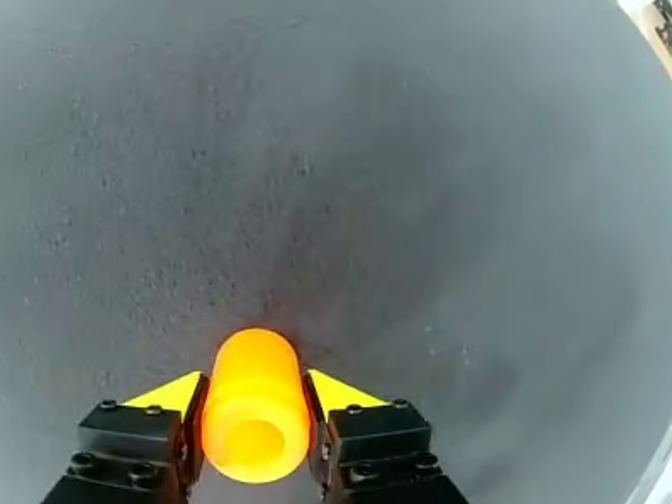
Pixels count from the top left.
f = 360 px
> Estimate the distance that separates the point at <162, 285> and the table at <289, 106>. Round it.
3 in.
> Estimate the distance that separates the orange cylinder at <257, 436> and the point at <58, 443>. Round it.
5 in.
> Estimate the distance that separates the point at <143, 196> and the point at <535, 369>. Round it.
8 in.
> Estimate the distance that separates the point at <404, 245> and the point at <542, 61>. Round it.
5 in.
